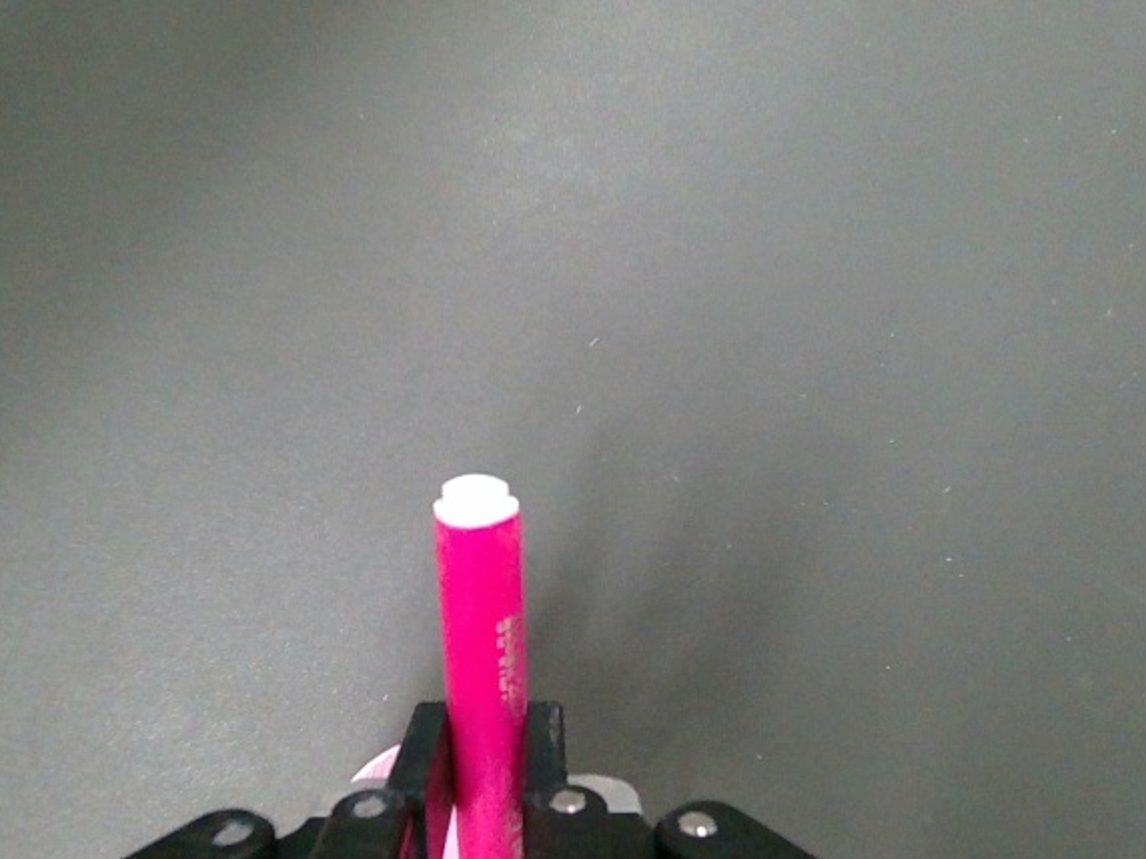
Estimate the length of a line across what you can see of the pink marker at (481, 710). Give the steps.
Actual size ≈ 1.4 cm
Edge pixels: (449, 712), (525, 709)
Size in pixels = √((525 − 449)² + (712 − 709)²) = 76 px
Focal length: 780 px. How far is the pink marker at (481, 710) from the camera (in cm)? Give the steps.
Distance = focal length × actual size ÷ size in pixels = 780 × 1.4 ÷ 76 = 14.4 cm
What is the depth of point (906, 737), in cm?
28.4
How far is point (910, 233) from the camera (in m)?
0.324
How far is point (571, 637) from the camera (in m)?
0.273
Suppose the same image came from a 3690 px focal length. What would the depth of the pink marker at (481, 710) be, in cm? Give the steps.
Distance = focal length × actual size ÷ size in pixels = 3690 × 1.4 ÷ 76 = 68.0 cm
